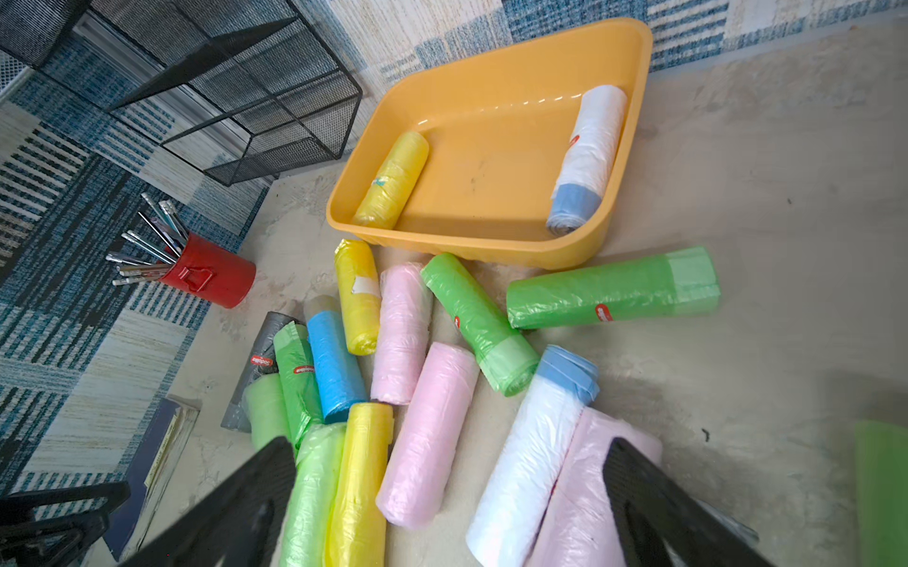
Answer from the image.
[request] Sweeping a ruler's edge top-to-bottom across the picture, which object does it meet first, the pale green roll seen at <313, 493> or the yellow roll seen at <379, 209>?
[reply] The yellow roll.
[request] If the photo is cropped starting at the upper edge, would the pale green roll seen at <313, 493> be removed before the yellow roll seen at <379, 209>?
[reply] No.
